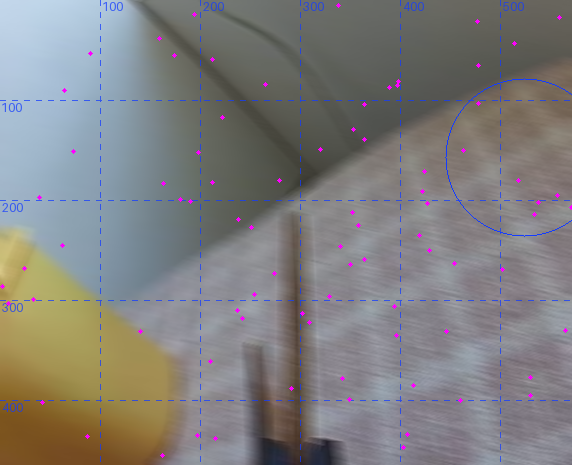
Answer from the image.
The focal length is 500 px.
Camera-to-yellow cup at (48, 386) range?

222 millimeters

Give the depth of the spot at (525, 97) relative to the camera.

259 millimeters

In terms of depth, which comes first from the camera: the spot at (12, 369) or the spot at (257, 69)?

the spot at (12, 369)

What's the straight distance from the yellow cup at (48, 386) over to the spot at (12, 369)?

22 millimeters

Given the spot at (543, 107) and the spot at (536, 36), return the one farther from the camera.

the spot at (536, 36)

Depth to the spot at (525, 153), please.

231 millimeters

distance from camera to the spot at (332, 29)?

412 millimeters

